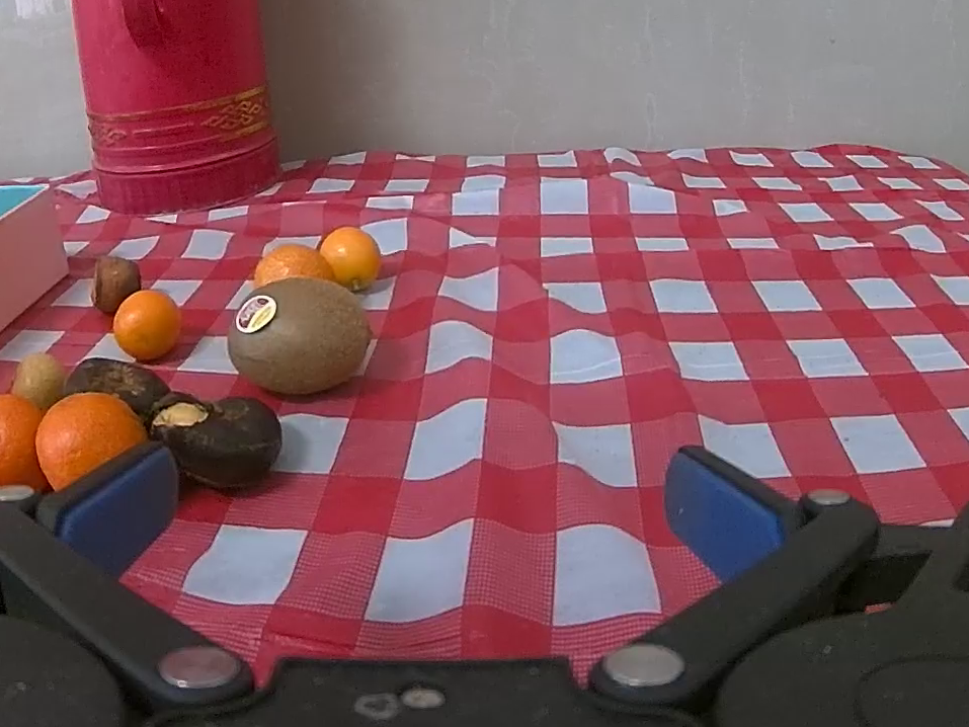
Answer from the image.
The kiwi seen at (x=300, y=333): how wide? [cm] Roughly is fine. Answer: 6
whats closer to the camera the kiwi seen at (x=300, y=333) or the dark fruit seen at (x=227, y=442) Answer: dark fruit
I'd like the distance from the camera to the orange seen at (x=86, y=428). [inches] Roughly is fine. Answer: 9
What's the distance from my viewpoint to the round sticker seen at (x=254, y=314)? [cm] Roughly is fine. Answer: 28
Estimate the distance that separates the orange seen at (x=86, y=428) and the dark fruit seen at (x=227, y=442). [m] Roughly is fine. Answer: 0.05
